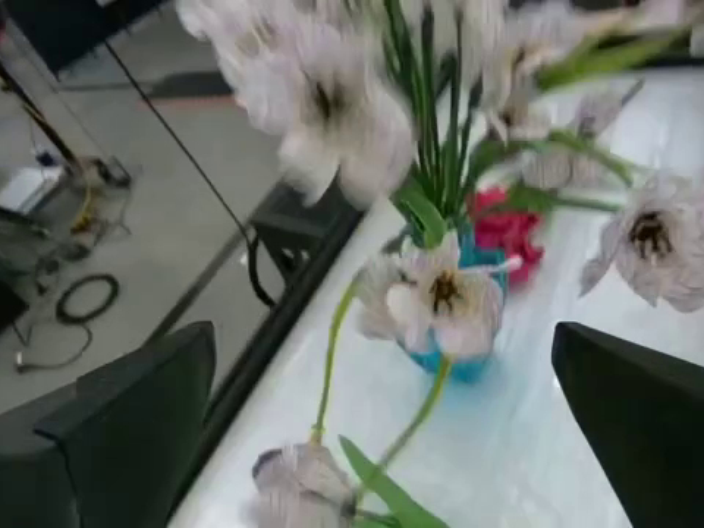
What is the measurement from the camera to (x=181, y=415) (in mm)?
87

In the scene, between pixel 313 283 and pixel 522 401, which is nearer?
pixel 522 401

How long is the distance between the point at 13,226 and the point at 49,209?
226mm

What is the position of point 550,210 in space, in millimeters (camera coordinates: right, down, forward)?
(185, -50, 446)

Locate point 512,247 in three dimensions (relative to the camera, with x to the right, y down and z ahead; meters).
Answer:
(0.132, -0.014, 0.394)

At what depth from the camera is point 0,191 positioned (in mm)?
2801

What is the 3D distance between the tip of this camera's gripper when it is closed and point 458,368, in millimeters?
247

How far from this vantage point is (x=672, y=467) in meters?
0.075

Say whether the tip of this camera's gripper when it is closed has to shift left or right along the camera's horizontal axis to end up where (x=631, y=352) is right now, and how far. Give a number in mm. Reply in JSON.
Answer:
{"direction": "right", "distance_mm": 42}

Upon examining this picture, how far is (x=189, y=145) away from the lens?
294.9cm

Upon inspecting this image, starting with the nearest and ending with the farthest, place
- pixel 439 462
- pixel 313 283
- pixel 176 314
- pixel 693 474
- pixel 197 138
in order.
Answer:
pixel 693 474 → pixel 439 462 → pixel 313 283 → pixel 176 314 → pixel 197 138

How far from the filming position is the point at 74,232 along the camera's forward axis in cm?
264.9

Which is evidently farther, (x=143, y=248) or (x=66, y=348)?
(x=143, y=248)

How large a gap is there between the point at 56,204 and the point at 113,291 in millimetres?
1162

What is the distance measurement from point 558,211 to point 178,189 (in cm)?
252.6

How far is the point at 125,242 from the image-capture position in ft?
7.966

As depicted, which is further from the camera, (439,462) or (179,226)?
(179,226)

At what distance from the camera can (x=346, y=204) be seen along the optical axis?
1.694 ft

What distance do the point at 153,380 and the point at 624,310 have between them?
0.364 m

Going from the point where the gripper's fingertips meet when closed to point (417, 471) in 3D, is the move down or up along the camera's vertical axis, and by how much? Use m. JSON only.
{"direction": "down", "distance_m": 0.118}

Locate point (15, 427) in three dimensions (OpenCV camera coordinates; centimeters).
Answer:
(-4.3, 2.1, 6.0)

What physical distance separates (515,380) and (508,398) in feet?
0.050

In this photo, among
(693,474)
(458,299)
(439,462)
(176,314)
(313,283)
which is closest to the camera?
(693,474)

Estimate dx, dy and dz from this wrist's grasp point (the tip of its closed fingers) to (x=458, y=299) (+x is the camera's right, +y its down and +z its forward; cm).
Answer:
(4.0, -0.4, 10.7)

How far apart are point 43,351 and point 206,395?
233.8cm

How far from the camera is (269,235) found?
110.1 cm

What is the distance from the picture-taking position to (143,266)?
87.87 inches
